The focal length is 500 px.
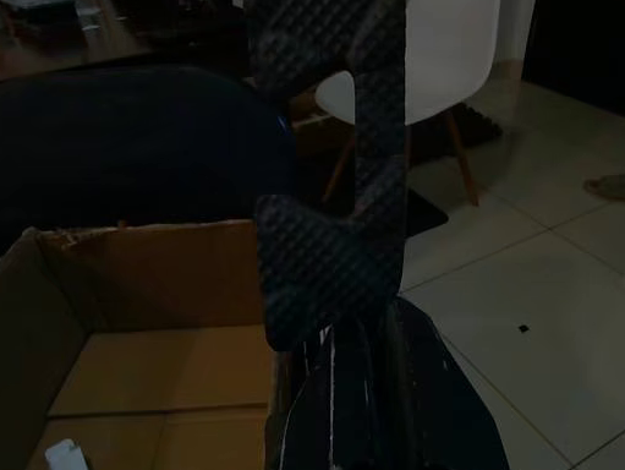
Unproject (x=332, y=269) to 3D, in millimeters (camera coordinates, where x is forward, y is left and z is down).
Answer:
(81, -3, 6)

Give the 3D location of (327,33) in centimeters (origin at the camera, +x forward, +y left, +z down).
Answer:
(7.8, -0.2, -3.1)

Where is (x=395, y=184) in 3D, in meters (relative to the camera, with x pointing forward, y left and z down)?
(0.080, -0.013, -0.008)

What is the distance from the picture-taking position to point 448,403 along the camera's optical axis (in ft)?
0.228

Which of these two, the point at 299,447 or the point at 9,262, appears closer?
the point at 299,447

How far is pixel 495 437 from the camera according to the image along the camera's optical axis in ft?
0.219

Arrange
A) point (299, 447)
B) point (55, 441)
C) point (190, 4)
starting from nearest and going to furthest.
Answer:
point (299, 447) < point (55, 441) < point (190, 4)

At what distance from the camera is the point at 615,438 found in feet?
3.023

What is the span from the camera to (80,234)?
590 mm

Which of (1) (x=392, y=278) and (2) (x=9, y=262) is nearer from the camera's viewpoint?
(1) (x=392, y=278)

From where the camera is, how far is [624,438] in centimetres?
92.1

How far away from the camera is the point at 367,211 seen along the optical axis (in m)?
0.080

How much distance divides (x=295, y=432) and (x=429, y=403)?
0.019 meters

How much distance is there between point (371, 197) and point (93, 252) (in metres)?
0.585

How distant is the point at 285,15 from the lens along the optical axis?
0.079m

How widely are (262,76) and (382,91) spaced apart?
0.020 meters

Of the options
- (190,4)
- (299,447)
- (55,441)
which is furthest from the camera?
(190,4)

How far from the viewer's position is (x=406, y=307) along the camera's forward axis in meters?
0.087

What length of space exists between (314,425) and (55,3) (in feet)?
3.629

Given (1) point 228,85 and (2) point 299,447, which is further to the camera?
(1) point 228,85

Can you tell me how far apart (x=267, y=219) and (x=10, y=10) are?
44.99 inches

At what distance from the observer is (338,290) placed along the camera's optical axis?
8.1 centimetres
